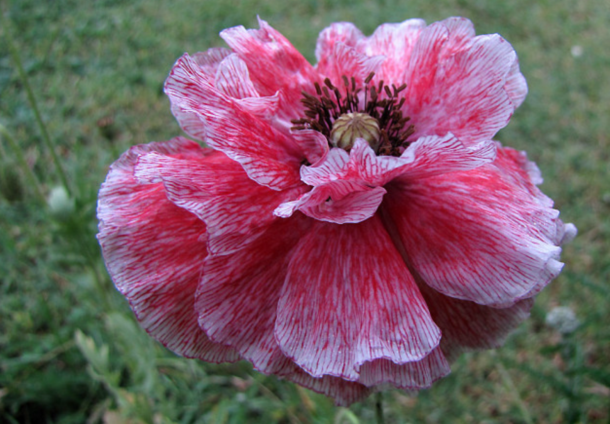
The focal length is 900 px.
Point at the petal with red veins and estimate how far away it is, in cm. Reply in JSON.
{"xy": [156, 254], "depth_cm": 17.1}
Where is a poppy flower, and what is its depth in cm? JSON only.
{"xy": [335, 208], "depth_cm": 16.8}
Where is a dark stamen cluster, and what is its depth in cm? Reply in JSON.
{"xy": [351, 104], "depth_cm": 19.6}
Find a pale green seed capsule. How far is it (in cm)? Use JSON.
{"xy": [355, 130], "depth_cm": 18.1}
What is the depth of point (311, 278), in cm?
16.7
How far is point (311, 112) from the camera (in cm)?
19.0
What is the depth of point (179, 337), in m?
0.17
